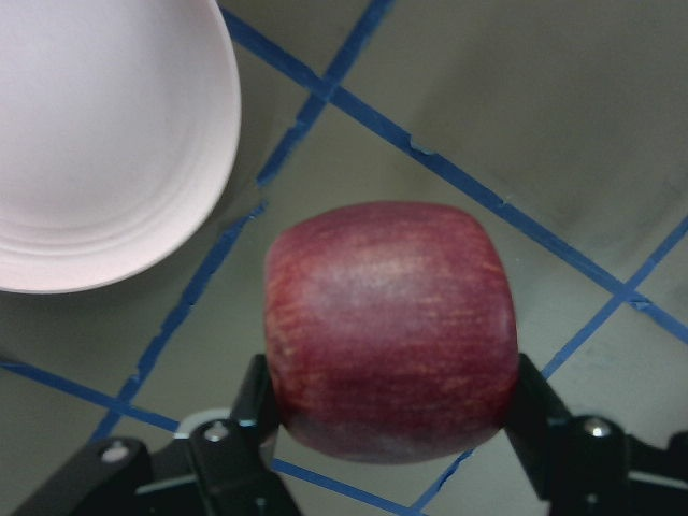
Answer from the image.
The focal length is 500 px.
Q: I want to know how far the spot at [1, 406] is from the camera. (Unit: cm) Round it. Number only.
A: 32
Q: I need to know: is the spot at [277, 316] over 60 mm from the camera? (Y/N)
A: Y
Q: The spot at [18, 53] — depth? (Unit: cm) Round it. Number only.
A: 23
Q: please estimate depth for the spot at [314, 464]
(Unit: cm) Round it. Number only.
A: 37
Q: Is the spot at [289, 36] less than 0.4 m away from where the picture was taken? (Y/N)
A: Y
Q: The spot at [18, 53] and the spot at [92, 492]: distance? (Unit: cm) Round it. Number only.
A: 23
